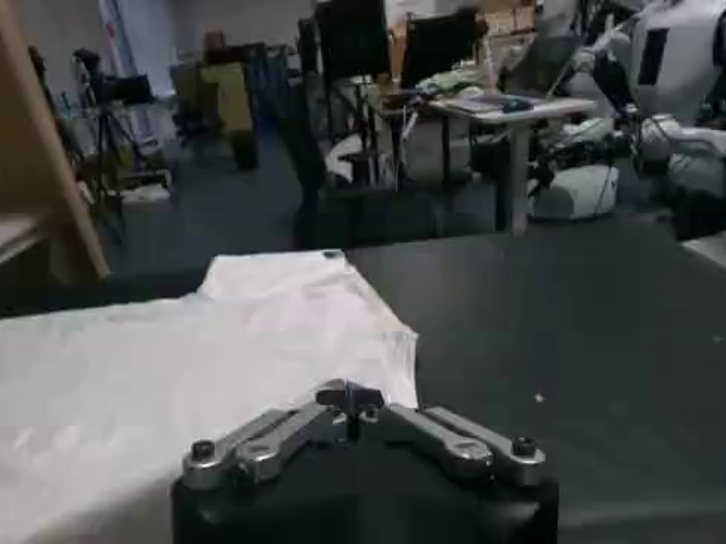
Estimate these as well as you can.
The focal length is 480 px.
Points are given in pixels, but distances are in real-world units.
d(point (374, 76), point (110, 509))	2.37m.
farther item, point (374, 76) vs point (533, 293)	Point (374, 76).
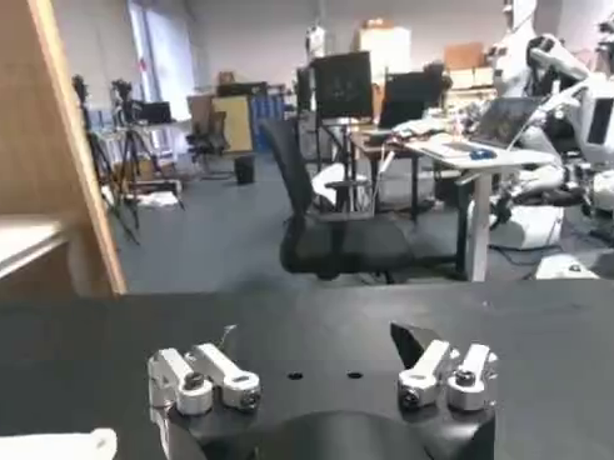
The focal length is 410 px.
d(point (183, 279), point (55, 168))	1.49m.
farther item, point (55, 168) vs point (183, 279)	Point (183, 279).
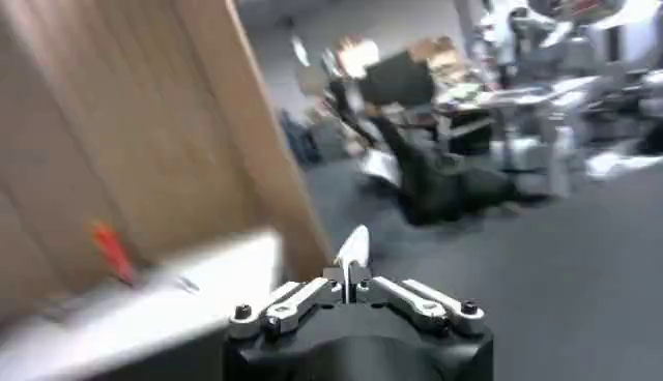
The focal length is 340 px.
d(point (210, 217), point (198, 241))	0.12m.
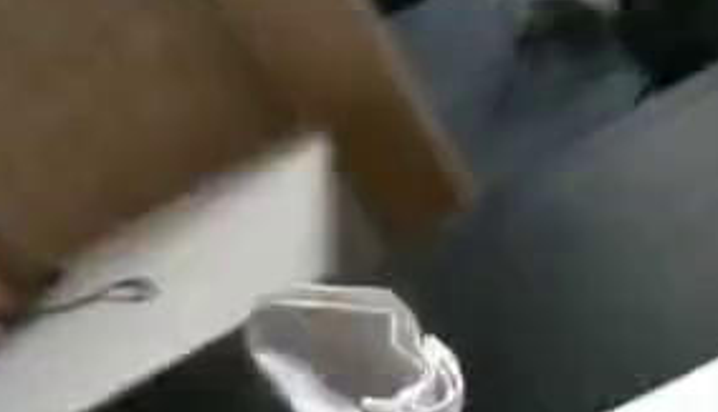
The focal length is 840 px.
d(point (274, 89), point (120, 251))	0.37m.
